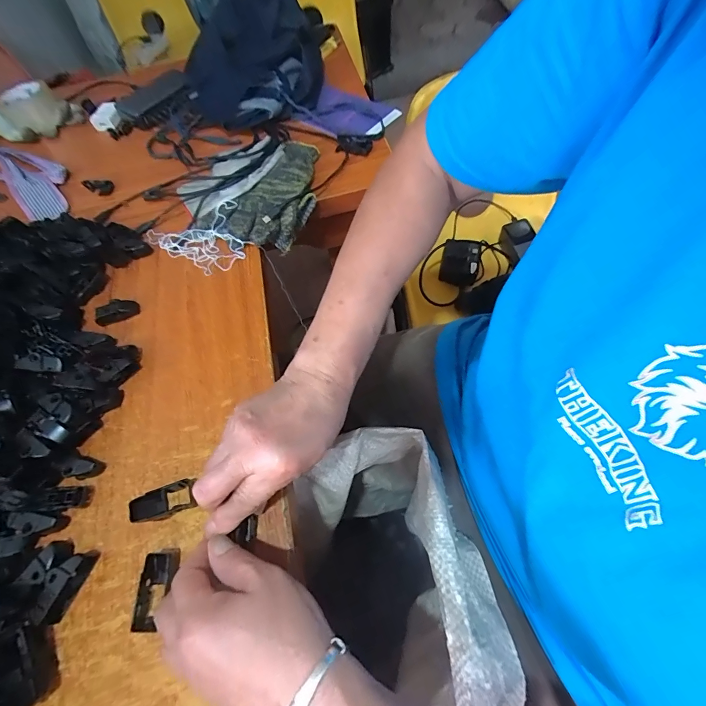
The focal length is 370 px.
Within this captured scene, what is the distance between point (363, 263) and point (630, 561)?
249 millimetres

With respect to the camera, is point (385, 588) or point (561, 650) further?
point (385, 588)

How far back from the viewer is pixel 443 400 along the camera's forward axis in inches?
16.47

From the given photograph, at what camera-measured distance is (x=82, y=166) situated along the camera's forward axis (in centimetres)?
55.3

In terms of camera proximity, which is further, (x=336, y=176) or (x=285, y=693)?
(x=336, y=176)

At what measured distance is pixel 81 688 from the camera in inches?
10.92

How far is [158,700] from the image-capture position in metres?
0.270

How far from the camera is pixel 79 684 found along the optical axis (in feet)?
0.913

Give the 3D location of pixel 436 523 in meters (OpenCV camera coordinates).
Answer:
(0.068, 0.138, 0.314)

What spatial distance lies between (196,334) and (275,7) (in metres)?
0.680

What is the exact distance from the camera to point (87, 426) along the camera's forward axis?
1.145ft

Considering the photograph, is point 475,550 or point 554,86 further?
point 475,550

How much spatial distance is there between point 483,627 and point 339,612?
1.351 feet

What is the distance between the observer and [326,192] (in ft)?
1.575

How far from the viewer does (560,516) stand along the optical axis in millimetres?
240

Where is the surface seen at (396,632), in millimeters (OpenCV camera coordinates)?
(67, 442, 616)

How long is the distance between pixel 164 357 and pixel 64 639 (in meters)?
0.238

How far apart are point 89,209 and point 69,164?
12.0 centimetres

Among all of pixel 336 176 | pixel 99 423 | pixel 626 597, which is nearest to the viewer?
pixel 626 597

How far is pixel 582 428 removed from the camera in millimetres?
223

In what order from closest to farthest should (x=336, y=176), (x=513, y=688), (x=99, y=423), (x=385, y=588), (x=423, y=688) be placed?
(x=513, y=688)
(x=423, y=688)
(x=99, y=423)
(x=336, y=176)
(x=385, y=588)

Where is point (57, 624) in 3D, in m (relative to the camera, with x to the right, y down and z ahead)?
(-0.229, 0.209, 0.295)

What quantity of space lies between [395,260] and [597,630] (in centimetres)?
27.4
